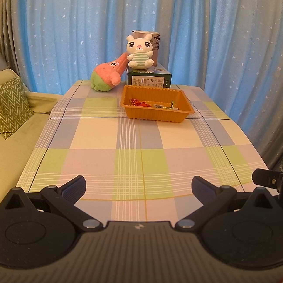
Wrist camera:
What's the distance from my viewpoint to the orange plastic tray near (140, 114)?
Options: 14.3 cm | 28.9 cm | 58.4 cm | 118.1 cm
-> 58.4 cm
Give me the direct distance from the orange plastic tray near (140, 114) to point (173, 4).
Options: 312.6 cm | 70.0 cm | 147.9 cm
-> 70.0 cm
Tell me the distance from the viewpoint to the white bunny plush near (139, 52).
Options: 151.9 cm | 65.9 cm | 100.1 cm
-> 65.9 cm
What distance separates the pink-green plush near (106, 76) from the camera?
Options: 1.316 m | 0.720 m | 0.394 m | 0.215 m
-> 0.720 m
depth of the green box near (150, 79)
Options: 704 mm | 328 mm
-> 704 mm
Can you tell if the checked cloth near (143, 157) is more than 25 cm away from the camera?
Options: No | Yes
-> Yes
